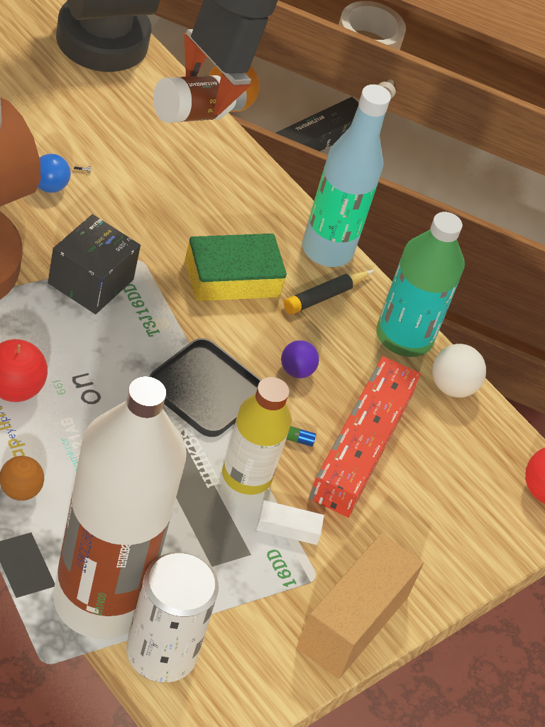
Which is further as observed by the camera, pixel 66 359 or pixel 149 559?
pixel 66 359

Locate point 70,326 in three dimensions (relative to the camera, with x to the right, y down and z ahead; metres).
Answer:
(-0.210, -0.039, 1.920)

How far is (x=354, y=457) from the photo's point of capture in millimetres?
1833

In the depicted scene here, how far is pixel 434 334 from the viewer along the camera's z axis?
197.1cm

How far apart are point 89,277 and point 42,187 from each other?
0.538 ft

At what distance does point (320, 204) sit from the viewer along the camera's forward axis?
6.545ft

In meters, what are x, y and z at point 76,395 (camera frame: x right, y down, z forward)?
(-0.198, 0.033, 1.863)

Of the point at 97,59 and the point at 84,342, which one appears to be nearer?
the point at 84,342

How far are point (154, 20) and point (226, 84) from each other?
107.8 centimetres

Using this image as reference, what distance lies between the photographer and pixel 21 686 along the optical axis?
2.53m

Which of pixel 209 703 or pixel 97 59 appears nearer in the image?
pixel 209 703

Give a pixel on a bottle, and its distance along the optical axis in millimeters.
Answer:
(118, 512), 1537 millimeters

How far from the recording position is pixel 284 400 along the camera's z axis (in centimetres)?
173.5

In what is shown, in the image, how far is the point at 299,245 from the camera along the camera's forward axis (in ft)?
6.76

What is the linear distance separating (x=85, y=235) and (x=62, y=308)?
0.264 feet

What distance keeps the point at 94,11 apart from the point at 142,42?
0.09 meters

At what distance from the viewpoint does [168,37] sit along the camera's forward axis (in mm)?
2885

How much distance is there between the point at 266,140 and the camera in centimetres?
264.2
